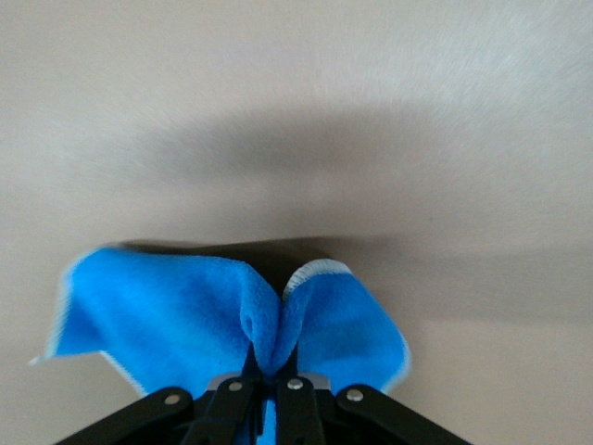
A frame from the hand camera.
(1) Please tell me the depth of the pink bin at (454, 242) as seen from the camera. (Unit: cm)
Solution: This image doesn't seem to have a pink bin in it.
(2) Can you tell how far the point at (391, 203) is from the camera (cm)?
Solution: Roughly 17.4 cm.
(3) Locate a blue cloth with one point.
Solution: (167, 315)
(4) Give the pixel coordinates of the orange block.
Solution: I'd need a view that shows the orange block, and this one doesn't.
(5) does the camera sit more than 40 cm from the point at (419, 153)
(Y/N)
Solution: N.
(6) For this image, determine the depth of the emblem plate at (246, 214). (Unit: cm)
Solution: There isn't an emblem plate in this view.
